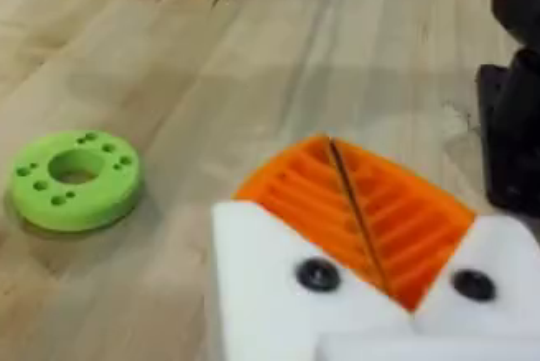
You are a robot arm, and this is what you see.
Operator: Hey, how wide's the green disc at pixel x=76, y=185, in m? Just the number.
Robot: 0.085
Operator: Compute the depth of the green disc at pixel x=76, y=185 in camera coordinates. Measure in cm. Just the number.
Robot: 38.8
